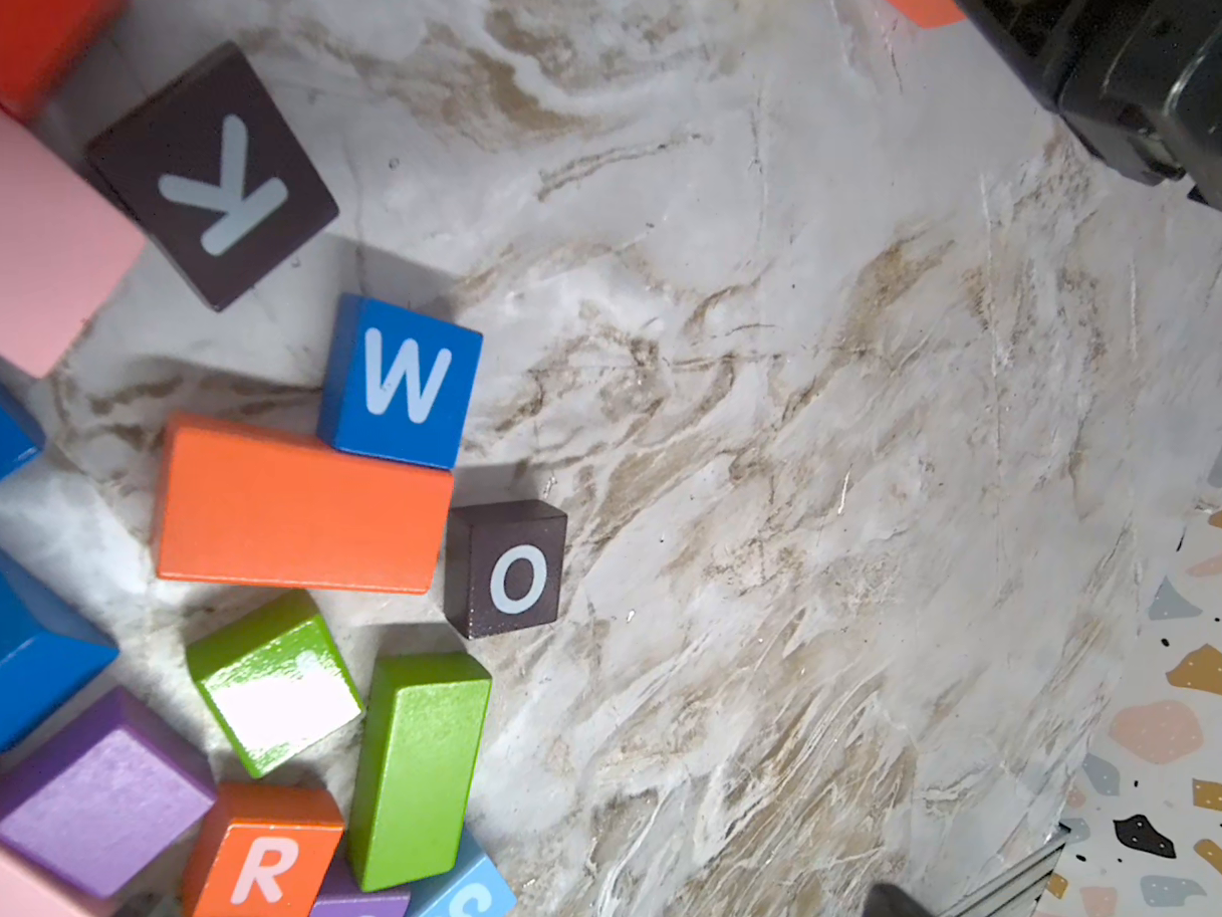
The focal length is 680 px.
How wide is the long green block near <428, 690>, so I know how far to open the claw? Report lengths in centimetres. Approximately 3.2 centimetres
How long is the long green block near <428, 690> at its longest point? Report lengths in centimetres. Approximately 6.2 centimetres
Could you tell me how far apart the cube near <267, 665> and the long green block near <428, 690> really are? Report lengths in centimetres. Approximately 4.2 centimetres
